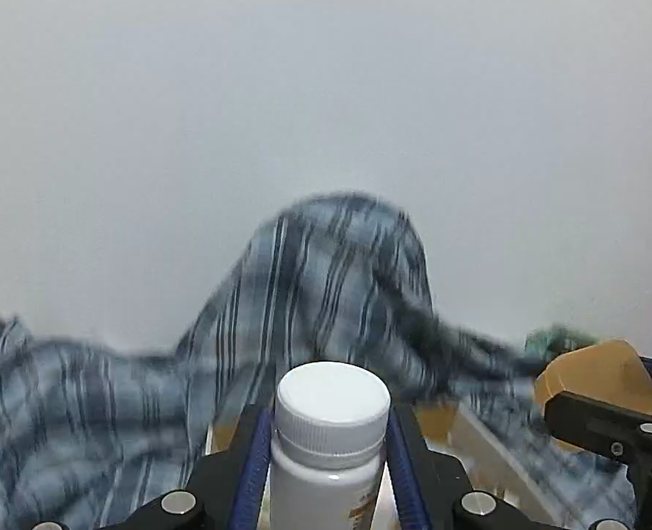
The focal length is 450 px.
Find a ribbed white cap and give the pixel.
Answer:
(331, 410)

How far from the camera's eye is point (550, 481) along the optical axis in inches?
13.26

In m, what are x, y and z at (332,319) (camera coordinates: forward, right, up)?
(0.402, 0.006, -0.048)

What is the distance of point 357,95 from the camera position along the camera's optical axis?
530mm

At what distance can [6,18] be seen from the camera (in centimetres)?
39.1

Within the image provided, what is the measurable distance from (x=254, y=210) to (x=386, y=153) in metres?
0.179

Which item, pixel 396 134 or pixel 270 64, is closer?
pixel 270 64

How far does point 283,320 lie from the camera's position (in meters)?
0.400

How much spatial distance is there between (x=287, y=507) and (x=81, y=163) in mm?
480

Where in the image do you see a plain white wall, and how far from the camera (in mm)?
(328, 62), 513 mm

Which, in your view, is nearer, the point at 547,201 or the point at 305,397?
the point at 305,397

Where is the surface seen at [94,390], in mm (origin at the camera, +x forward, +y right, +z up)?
(360, -210, -110)

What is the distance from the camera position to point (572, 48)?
58.9 cm

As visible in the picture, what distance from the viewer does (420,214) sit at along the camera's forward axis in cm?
58.5

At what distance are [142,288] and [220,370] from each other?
8.01 inches

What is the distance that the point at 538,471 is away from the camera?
354 mm

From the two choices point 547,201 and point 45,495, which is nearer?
point 45,495

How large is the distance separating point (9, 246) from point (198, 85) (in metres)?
0.301

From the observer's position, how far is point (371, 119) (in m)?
0.542
